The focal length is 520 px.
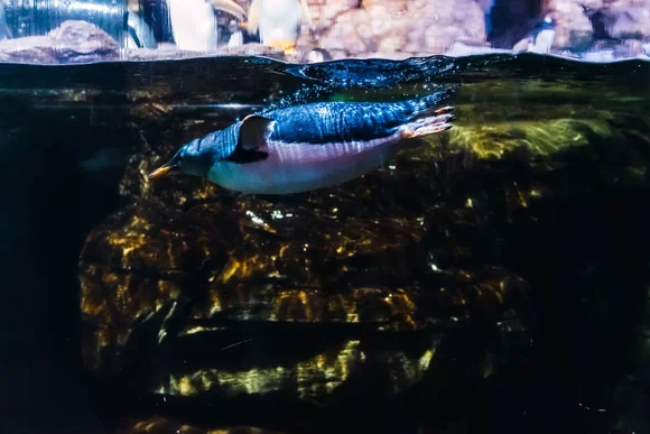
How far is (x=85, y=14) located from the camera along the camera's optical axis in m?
5.67

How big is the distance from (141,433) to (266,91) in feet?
18.7

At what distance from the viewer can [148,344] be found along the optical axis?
685 cm

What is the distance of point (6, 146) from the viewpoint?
10.3 m

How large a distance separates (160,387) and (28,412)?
3.54 metres

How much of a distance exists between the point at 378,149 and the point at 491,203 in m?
5.63

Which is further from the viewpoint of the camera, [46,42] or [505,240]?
[505,240]

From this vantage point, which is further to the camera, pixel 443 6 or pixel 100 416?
pixel 100 416

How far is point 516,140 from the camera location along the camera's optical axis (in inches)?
323

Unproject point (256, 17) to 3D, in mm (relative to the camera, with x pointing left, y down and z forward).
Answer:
(709, -2054, 5397)

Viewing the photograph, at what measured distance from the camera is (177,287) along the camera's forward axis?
22.3 ft

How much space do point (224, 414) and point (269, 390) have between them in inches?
34.0

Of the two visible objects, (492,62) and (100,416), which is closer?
(492,62)

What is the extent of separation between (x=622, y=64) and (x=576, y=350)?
4.81m

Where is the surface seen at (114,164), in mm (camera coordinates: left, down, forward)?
(3675, -922, 9185)

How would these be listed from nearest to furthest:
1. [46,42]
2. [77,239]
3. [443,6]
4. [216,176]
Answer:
[216,176] < [443,6] < [46,42] < [77,239]

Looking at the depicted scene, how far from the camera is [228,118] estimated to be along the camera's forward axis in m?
10.4

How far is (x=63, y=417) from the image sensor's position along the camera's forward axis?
8653 mm

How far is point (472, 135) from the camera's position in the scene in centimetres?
823

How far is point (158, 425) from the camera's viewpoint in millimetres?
7206

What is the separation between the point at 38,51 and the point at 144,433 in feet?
16.9

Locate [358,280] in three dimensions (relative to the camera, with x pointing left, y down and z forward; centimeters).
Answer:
(-42, 82, 673)

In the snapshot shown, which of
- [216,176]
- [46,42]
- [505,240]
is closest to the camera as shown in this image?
[216,176]
